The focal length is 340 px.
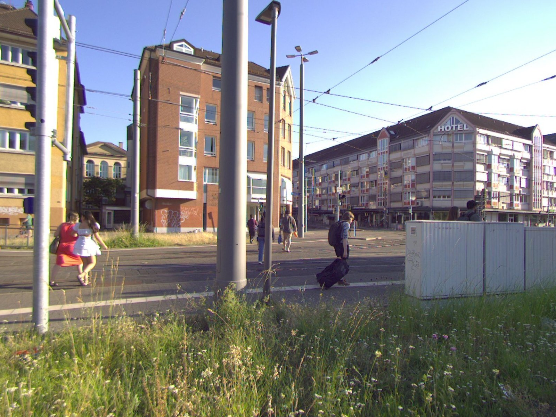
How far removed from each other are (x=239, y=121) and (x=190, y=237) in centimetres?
1786

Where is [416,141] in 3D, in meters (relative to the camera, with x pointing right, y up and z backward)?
(24.76, 11.45, -60.72)

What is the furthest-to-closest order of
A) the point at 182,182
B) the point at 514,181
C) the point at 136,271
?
1. the point at 514,181
2. the point at 182,182
3. the point at 136,271

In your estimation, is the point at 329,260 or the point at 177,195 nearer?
the point at 329,260

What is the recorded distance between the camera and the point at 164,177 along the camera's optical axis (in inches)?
1301

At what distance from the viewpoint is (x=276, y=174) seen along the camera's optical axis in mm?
39796

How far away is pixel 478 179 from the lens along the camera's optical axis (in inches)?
2224

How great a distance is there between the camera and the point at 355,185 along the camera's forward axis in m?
77.0

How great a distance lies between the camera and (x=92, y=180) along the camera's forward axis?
263 feet

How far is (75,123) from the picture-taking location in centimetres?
4095

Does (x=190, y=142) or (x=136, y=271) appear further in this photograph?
(x=190, y=142)

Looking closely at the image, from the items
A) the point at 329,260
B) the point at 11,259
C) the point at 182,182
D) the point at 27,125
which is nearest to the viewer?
the point at 27,125

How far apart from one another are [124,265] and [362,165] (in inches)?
2730

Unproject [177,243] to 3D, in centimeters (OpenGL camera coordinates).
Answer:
(-504, -168, -1729)

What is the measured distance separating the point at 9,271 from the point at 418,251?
9127mm

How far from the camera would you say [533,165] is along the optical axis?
63.8 m

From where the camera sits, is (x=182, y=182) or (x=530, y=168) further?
(x=530, y=168)

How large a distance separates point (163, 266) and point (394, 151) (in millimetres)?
62575

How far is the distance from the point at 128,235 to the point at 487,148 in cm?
5985

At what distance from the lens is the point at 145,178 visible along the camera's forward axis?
33210 mm

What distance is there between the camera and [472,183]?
2162 inches

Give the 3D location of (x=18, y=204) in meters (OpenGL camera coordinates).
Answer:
(-3.07, 0.05, -4.16)

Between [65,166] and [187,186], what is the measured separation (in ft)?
36.0
